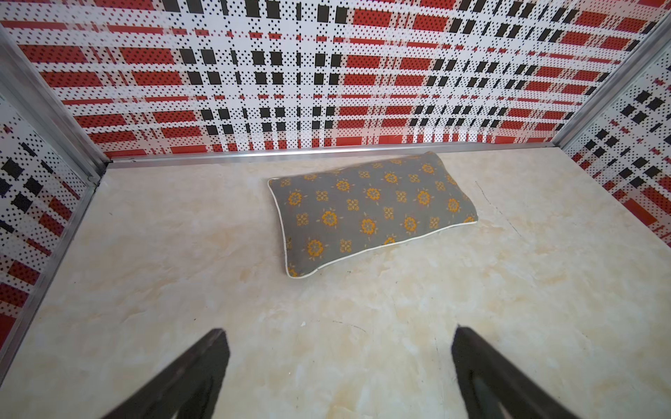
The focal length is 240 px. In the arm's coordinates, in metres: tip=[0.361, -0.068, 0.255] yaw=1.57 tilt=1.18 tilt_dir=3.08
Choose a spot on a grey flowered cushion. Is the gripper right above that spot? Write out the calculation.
Grey flowered cushion: pixel (374, 211)
Spot straight below the gripper: (312, 395)
Gap right in the image ≈ 0.082 m
Gap up in the image ≈ 0.222 m
Image right, in the arm's axes = (cos(yaw), sin(yaw)) = (cos(1.57), sin(1.57)) = (0.001, 1.000)
Image up, in the arm's axes = (-sin(yaw), cos(yaw)) = (-1.000, 0.001)
Move = gap right × image right + gap up × image up = 0.082 × (0.001, 1.000) + 0.222 × (-1.000, 0.001) = (-0.222, 0.082) m
New position = tip + move = (0.361, -0.068) + (-0.222, 0.082) = (0.139, 0.014) m
Distance to move = √((-0.222)² + 0.082²) = 0.237 m
Lined up (within 0.02 m)? 0.237 ≥ 0.02, so no
